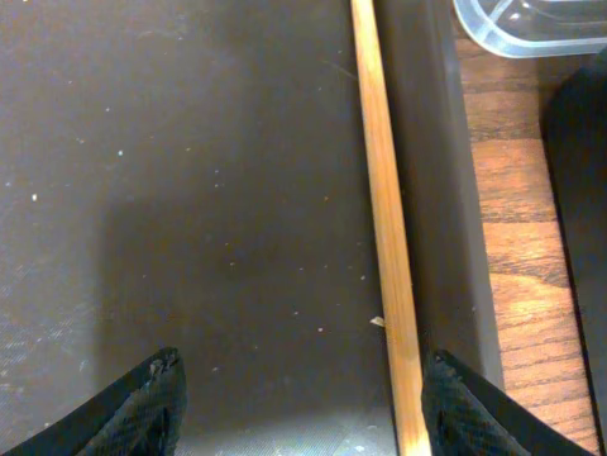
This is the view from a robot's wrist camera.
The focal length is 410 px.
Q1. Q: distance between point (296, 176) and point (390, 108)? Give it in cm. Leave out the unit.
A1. 3.1

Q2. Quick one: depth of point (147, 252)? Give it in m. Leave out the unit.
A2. 0.100

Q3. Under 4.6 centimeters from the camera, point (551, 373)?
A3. No.

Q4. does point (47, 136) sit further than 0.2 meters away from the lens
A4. No.

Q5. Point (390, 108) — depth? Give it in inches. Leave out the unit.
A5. 4.3

